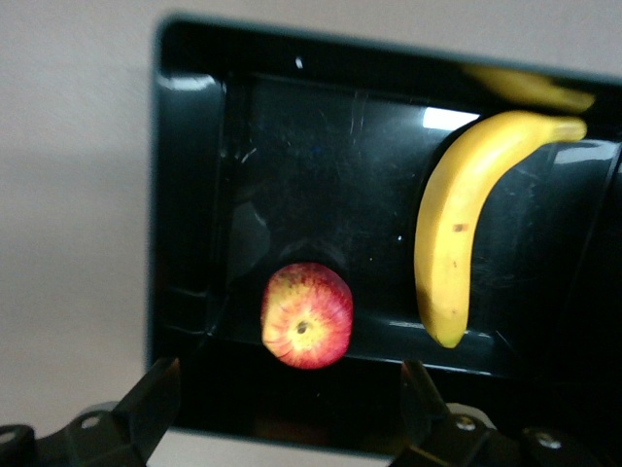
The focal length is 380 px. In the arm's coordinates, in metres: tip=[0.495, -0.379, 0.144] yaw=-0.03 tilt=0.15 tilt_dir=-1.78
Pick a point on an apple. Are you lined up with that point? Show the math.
Apple: at (307, 310)
Spot straight below the gripper: (301, 302)
Error right in the image ≈ 0.003 m
Error up in the image ≈ -0.006 m
Image right, in the arm's axes = (cos(yaw), sin(yaw)) = (cos(-0.03), sin(-0.03)) = (1.000, -0.030)
Image up, in the arm's axes = (-sin(yaw), cos(yaw)) = (0.030, 1.000)
Move = error right × image right + error up × image up = 0.003 × (1.000, -0.030) + (-0.006) × (0.030, 1.000) = (0.003, -0.006) m
Target = tip + move = (0.495, -0.379) + (0.003, -0.006) = (0.498, -0.385) m
Length of the move = √(0.003² + (-0.006)²) = 0.007 m
Lined up (within 0.02 m)? 0.007 < 0.02, so yes
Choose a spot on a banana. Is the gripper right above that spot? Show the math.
Banana: at (503, 138)
Spot straight below the gripper: (301, 302)
Error right in the image ≈ 0.134 m
Error up in the image ≈ 0.102 m
Image right, in the arm's axes = (cos(yaw), sin(yaw)) = (cos(-0.03), sin(-0.03)) = (1.000, -0.030)
Image up, in the arm's axes = (-sin(yaw), cos(yaw)) = (0.030, 1.000)
Move = error right × image right + error up × image up = 0.134 × (1.000, -0.030) + 0.102 × (0.030, 1.000) = (0.137, 0.098) m
Target = tip + move = (0.495, -0.379) + (0.137, 0.098) = (0.632, -0.281) m
Length of the move = √(0.137² + 0.098²) = 0.168 m
Lined up (within 0.02 m)? 0.168 ≥ 0.02, so no
